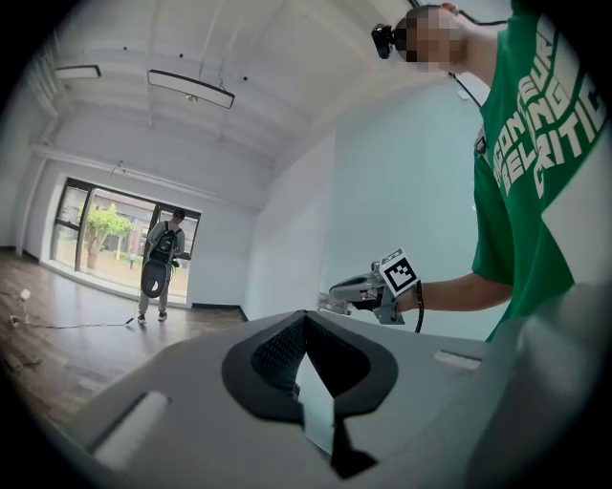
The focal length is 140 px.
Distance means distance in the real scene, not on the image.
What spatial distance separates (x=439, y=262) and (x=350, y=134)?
1311 millimetres

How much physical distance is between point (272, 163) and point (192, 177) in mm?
1608

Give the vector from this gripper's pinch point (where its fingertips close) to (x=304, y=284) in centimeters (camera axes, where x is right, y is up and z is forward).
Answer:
(-2.4, -31.7, 111.6)

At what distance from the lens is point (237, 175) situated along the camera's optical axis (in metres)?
2.50

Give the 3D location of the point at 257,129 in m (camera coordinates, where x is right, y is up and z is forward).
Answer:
(-0.871, 2.019, 2.120)

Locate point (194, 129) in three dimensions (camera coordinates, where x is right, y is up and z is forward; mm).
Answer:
(-2123, 2144, 1895)

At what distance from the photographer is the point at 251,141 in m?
2.37

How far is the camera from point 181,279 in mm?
2107

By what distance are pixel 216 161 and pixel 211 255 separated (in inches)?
69.68

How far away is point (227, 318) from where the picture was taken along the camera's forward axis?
2.04 meters

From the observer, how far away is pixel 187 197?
6.939ft

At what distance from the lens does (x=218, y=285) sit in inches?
91.40

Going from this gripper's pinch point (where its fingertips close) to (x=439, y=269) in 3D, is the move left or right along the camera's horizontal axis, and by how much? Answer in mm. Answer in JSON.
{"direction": "right", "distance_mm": 606}

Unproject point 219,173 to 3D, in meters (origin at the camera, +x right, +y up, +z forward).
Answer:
(-1.626, 1.286, 2.310)

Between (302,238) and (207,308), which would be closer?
(302,238)

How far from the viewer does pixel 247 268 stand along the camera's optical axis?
2618 millimetres

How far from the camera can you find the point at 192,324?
158.7cm

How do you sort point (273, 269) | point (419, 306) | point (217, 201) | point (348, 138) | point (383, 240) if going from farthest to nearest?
point (217, 201) > point (273, 269) > point (348, 138) > point (383, 240) > point (419, 306)

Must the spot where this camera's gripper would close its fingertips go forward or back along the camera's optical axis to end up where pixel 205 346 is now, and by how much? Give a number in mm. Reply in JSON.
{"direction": "back", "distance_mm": 51}

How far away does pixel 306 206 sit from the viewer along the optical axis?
1.47 m

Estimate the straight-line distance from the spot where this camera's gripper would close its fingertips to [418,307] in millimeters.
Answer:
296

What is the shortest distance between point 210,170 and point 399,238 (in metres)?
3.03

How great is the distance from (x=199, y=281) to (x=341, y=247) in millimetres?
2514

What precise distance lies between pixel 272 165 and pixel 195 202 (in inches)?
67.57

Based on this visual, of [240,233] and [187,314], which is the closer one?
[187,314]

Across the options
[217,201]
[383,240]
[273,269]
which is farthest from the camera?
[217,201]

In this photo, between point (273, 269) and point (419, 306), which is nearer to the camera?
point (419, 306)
